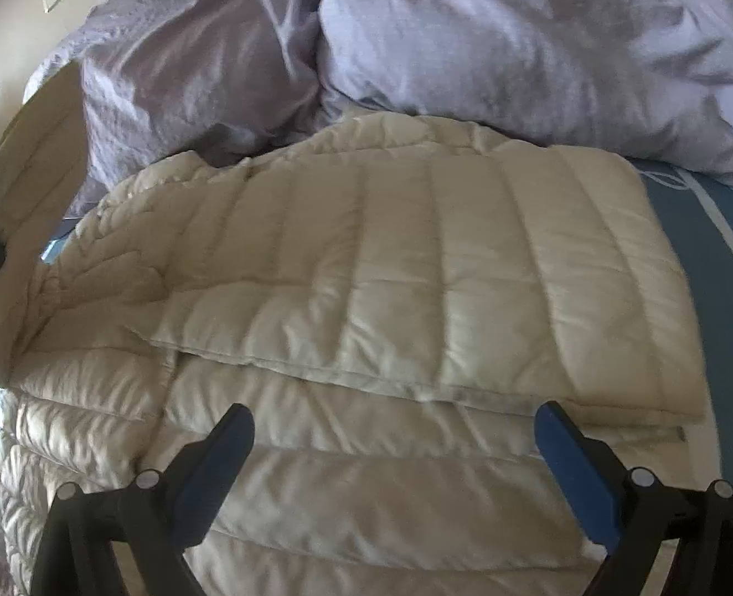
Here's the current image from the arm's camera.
Query: From this vantage point, how far off is the spot at pixel (147,312)?
Result: 18.2 centimetres.
Query: Range to the spot at pixel (185,126)?
Result: Approximately 28.6 centimetres.
Query: If I'm looking through this camera, how far away is the spot at pixel (595,177)?
Result: Estimated at 15.7 centimetres.
Query: Measure how far the spot at pixel (405,291) and the spot at pixel (595,177) are from each other.
Result: Roughly 13.5 centimetres.
Query: Which is at a greater distance from the camera, the spot at pixel (120,222) or the spot at pixel (405,291)?
Result: The spot at pixel (120,222).
